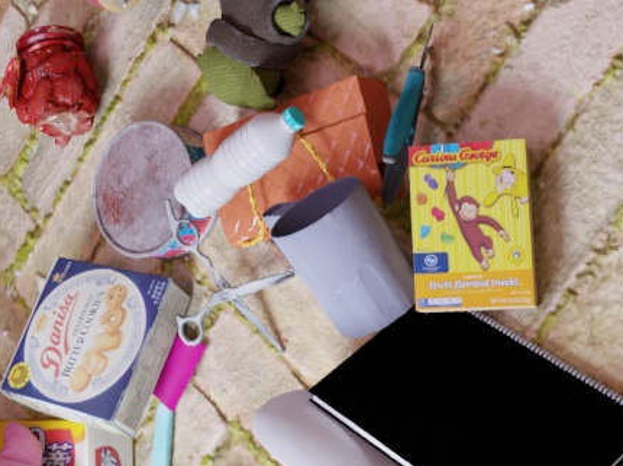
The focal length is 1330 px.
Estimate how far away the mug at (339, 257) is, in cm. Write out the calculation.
Edge pixels: (306, 196), (391, 323)
True size parallel to the image plane ≈ 12.4 cm
Size in pixels = √((391 − 306)² + (323 − 196)²) = 153 px
Depth = focal length × true size ÷ size in pixels = 1330 × 12.4 ÷ 153 = 107.8 cm
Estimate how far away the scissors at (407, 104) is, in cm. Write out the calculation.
Edge pixels: (434, 25), (390, 206)
True size parallel to the image plane ≈ 14.9 cm
Size in pixels = √((434 − 390)² + (206 − 25)²) = 186 px
Depth = focal length × true size ÷ size in pixels = 1330 × 14.9 ÷ 186 = 106.5 cm
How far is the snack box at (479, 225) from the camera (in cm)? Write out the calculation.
Edge pixels: (471, 141), (471, 311)
True size parallel to the image plane ≈ 13.0 cm
Size in pixels = 311 − 141 = 170 px
Depth = focal length × true size ÷ size in pixels = 1330 × 13.0 ÷ 170 = 101.7 cm
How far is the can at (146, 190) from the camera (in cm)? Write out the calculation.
Edge pixels: (152, 121), (152, 258)
True size parallel to the image plane ≈ 13.0 cm
Size in pixels = 258 − 121 = 137 px
Depth = focal length × true size ÷ size in pixels = 1330 × 13.0 ÷ 137 = 126.2 cm
